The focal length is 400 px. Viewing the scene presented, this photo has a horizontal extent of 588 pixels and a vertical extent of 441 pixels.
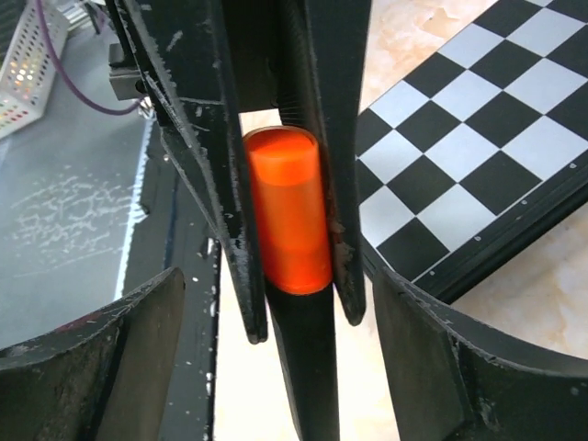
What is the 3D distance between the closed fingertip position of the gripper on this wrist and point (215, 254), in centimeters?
24.9

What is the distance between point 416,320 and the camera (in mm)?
99

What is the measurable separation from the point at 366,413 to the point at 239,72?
9.41 inches

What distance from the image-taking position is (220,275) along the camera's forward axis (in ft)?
1.238

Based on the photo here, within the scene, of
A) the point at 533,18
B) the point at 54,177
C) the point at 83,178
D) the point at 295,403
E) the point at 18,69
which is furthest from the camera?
the point at 18,69

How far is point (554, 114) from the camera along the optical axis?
0.856 feet

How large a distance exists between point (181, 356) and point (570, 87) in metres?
0.365

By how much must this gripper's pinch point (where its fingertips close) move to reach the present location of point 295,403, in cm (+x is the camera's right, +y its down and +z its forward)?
(0.6, 3.0, -3.8)

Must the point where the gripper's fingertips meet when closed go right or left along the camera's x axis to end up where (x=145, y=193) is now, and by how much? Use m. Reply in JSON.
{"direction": "left", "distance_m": 0.171}

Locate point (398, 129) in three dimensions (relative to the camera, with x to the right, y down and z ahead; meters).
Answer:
(0.081, -0.071, 0.310)

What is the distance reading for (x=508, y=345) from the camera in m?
0.081

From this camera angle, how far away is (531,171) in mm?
252

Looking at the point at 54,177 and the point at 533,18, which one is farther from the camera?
the point at 54,177

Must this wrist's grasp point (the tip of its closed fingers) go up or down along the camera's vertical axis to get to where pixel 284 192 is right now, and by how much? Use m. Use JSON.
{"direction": "up", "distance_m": 0.027}

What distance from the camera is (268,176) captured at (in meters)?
0.079

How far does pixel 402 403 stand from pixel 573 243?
0.707 ft

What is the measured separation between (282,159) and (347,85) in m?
0.020

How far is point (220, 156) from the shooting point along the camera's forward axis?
0.079m

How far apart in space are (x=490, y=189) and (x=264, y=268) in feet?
0.708

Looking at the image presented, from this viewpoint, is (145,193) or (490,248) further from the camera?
(145,193)

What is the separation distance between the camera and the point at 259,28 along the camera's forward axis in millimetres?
111

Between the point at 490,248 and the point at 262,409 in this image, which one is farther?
the point at 262,409

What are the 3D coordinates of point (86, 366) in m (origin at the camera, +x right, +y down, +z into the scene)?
(-0.038, 0.027, 0.072)

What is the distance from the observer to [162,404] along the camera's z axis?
0.118 meters

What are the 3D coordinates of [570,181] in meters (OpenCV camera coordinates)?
(0.167, -0.024, 0.240)

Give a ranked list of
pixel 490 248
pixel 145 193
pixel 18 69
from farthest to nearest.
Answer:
pixel 18 69 → pixel 145 193 → pixel 490 248

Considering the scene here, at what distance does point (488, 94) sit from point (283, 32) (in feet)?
0.771
